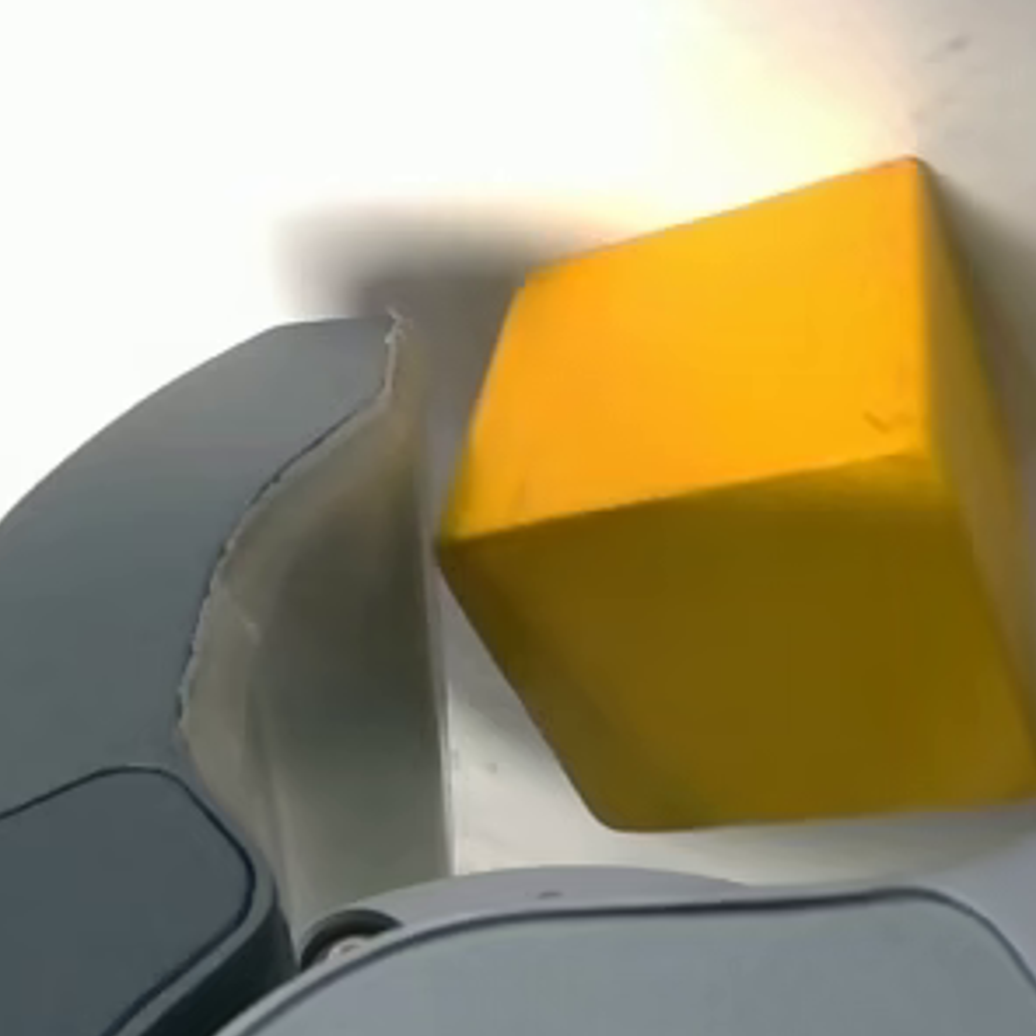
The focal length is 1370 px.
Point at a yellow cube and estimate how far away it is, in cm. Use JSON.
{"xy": [768, 509], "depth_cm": 9.9}
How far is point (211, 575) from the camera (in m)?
0.086
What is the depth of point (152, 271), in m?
0.152
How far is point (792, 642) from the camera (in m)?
0.106
